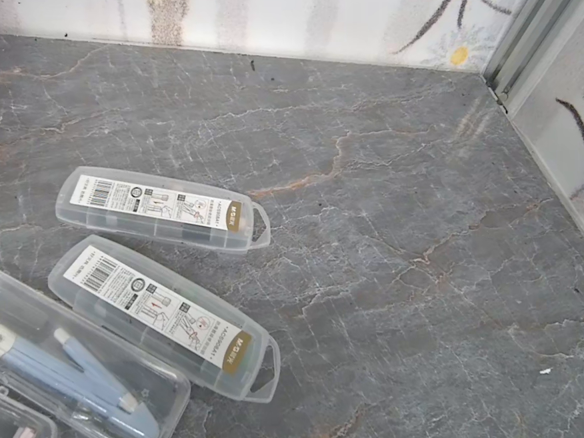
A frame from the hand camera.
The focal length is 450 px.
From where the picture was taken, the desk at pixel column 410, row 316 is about 12.4 in away.
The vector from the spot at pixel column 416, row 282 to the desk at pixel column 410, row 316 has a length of 1.1 in.
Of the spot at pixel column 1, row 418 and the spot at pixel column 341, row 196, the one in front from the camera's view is the spot at pixel column 1, row 418.
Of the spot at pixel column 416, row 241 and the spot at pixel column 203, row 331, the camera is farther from the spot at pixel column 416, row 241.
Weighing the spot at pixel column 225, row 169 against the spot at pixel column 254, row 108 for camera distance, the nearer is the spot at pixel column 225, row 169.
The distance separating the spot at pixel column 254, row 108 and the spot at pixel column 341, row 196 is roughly 4.5 in.
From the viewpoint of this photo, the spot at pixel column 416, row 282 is 13.1 in away.
